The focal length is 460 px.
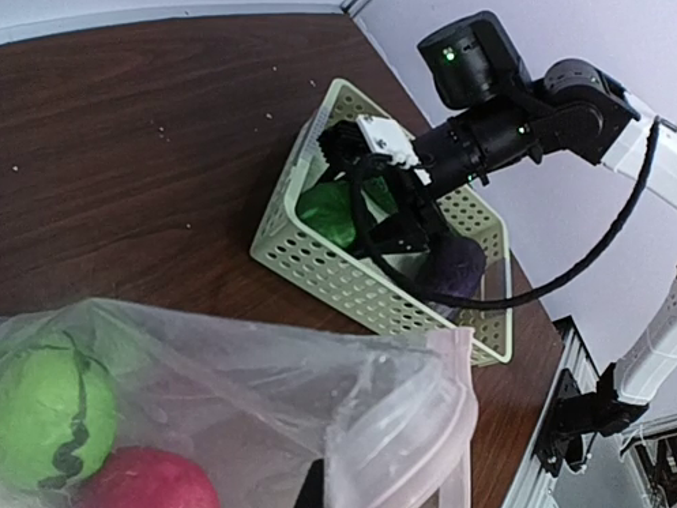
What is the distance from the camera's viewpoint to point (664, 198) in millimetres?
319

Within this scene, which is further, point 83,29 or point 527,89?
point 83,29

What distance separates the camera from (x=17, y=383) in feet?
0.56

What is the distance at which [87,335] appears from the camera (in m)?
0.26

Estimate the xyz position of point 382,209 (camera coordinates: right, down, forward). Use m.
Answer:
(0.041, -0.042, 0.429)

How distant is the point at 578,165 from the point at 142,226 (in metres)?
0.65

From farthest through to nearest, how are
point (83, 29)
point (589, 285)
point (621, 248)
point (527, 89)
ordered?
point (589, 285), point (621, 248), point (83, 29), point (527, 89)

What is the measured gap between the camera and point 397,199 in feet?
1.20

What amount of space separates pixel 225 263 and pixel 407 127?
0.42 metres

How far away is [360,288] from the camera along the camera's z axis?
1.316 feet

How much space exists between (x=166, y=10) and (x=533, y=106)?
1.388ft

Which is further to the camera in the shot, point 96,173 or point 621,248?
point 621,248

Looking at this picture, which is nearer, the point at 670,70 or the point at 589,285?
the point at 670,70

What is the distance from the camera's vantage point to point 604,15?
0.55 m

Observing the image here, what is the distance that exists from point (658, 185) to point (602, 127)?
79 millimetres

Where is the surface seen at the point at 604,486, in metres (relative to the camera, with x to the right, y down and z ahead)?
(0.482, 0.423, 0.665)

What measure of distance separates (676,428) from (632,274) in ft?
1.15

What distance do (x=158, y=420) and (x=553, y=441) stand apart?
22.73 inches

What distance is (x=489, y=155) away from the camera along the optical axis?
0.35 metres

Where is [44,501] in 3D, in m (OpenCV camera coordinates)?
(-0.146, 0.125, 0.174)

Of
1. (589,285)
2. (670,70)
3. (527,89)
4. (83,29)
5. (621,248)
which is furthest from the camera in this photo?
(589,285)

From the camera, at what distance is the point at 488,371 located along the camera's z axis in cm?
56.2

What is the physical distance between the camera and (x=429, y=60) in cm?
33.2
